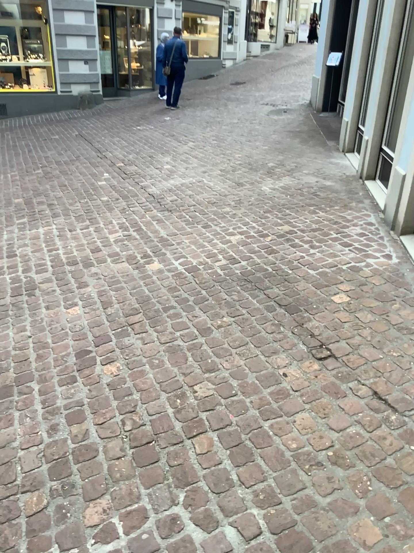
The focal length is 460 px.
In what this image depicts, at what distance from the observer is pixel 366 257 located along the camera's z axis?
3305mm

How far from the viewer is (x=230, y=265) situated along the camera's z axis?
330cm

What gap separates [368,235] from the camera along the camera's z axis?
12.0ft

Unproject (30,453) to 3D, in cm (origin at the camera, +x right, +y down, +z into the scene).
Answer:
(-73, 76, 190)

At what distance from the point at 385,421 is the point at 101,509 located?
116cm

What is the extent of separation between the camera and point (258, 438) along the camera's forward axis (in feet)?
6.06

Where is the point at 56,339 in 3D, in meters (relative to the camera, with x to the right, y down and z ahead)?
(-0.87, 0.40, 2.66)

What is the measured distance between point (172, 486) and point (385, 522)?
736 mm

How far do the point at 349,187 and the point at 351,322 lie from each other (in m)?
2.55

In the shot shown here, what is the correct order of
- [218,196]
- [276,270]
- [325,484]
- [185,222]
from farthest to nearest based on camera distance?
[218,196] > [185,222] > [276,270] > [325,484]

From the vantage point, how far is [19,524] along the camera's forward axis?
5.31 ft

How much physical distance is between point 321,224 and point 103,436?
2.65m

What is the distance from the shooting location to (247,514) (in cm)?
155

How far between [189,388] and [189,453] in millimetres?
387

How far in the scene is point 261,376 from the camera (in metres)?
2.20

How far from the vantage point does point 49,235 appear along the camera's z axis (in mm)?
4223

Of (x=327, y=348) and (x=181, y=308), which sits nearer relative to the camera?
(x=327, y=348)

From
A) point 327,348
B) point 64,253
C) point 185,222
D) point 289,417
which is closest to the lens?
point 289,417

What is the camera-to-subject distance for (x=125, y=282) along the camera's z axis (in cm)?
322

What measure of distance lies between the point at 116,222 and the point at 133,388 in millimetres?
2430

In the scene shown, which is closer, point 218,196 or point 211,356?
point 211,356

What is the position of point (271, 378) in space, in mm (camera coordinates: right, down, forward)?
(312, 511, 2180)

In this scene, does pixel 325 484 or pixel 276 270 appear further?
pixel 276 270
